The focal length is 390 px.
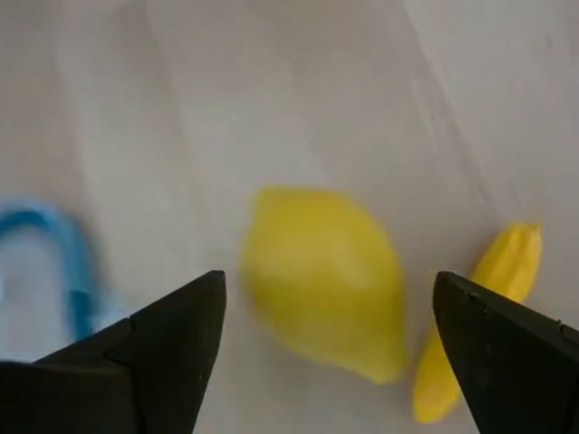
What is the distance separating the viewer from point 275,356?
126mm

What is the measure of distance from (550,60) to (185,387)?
0.464ft

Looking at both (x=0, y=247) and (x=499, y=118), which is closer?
(x=499, y=118)

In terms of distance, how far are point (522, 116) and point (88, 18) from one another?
0.18 m

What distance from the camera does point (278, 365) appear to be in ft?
0.41

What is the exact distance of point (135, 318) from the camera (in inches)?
2.96

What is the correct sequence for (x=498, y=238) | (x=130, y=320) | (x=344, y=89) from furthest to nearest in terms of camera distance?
(x=344, y=89) → (x=498, y=238) → (x=130, y=320)

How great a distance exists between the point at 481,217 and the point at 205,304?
0.09 m

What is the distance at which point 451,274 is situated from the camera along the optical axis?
0.10 meters

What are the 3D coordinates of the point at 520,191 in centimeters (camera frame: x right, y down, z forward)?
(7.1, -0.8, 11.8)

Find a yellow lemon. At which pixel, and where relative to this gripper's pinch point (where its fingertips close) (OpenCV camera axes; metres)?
(323, 295), offset (-0.002, 0.004, 0.011)

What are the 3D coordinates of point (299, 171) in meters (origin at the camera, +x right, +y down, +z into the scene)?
(0.004, -0.016, 0.137)

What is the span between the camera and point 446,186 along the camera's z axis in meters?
0.12

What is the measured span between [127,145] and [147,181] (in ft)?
0.06

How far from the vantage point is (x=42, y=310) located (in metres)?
0.14

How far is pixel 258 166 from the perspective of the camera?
0.14 m

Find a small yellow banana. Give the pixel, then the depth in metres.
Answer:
[513,262], 0.104 metres

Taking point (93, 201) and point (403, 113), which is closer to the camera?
point (403, 113)

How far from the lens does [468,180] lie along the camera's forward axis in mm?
123
